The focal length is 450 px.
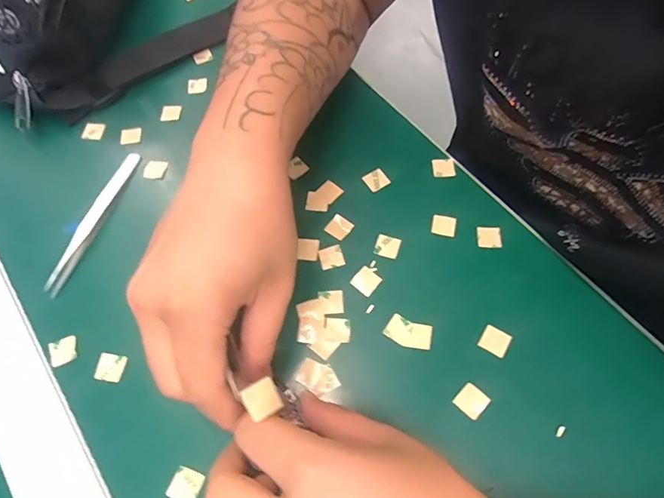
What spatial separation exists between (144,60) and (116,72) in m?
0.025

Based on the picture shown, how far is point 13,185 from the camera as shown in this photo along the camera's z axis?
1.555ft

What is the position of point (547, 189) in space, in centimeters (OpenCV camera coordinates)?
(14.1, -3.9, 28.3)

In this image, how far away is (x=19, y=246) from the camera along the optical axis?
0.480 meters

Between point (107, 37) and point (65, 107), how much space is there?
8.4 cm

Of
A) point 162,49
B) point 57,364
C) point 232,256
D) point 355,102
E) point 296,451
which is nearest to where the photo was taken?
point 296,451

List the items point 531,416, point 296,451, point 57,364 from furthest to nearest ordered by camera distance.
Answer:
point 57,364, point 531,416, point 296,451

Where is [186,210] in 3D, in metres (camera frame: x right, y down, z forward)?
(-0.069, -0.019, 0.219)

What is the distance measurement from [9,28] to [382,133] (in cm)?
28.4

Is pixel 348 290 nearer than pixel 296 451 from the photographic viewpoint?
No

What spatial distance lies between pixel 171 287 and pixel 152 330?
2.5 centimetres

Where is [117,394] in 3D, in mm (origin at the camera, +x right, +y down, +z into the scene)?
(-126, 86, 274)

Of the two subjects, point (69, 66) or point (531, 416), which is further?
point (69, 66)

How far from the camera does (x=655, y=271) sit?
9.20 inches

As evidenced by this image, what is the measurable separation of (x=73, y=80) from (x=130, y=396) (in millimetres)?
265

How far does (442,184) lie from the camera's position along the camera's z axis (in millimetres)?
321

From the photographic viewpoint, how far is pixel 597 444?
23.6 cm

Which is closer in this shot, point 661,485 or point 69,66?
point 661,485

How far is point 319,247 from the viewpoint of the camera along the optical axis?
305 millimetres

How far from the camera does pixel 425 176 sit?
1.064ft

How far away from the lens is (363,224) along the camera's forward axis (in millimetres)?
310

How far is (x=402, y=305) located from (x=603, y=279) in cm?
13.0

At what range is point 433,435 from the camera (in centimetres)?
24.7
